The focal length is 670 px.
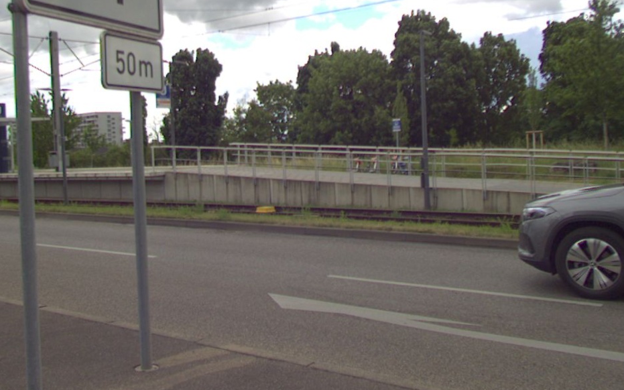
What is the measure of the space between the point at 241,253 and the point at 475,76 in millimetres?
37454

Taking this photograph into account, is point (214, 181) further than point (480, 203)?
Yes

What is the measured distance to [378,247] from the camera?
10.7 metres

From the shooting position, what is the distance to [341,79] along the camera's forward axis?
43918 millimetres

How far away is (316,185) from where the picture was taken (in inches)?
797

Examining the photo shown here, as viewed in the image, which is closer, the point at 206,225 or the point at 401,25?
the point at 206,225

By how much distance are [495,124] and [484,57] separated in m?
4.91

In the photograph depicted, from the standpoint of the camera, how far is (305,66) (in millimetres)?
51241

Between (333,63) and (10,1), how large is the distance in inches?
1756

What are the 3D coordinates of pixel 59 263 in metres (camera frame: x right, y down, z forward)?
(-3.69, 0.96, 9.58)

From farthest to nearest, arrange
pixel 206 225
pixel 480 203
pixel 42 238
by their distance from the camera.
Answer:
pixel 480 203, pixel 206 225, pixel 42 238

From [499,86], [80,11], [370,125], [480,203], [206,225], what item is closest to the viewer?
[80,11]

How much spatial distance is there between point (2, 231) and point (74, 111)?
40892 millimetres

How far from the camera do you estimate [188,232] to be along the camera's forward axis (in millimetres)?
13096

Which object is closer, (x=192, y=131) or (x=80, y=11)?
(x=80, y=11)

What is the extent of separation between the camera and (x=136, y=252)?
34.7ft

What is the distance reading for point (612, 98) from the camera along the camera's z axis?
31.3 meters

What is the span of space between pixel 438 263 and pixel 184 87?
50.0 meters

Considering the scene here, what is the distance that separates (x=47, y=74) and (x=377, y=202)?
18.3 meters

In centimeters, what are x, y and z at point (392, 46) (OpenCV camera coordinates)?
(569, -1025, 4751)

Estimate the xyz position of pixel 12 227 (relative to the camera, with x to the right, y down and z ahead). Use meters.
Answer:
(-6.80, 0.73, 14.76)

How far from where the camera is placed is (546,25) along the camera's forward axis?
44.9 meters

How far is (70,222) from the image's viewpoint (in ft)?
51.9
